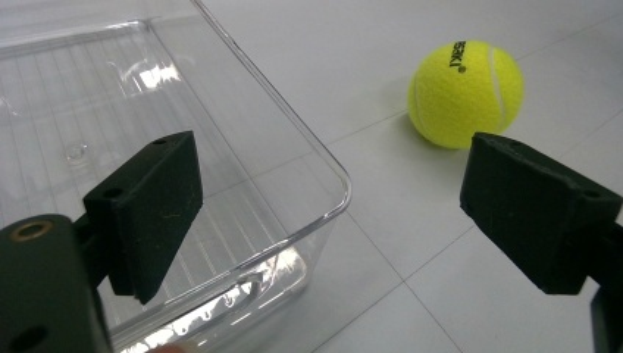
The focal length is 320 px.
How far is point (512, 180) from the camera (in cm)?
7.9
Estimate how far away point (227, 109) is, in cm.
21.1
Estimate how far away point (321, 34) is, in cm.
28.4
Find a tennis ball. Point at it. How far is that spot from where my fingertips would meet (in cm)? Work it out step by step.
Where the fingertips would meet: at (325, 162), depth ≈ 10.8 cm
Tennis ball: at (466, 88), depth ≈ 17.4 cm
Ahead = object depth − fingertip depth = 17.4 − 10.8 = 6.6 cm
Right of the fingertips ≈ 8.0 cm
Down from the fingertips ≈ -4.3 cm
Distance = √(ahead² + right² + down²) = √(6.6² + 8.0² + (-4.3)²) = 11.2 cm
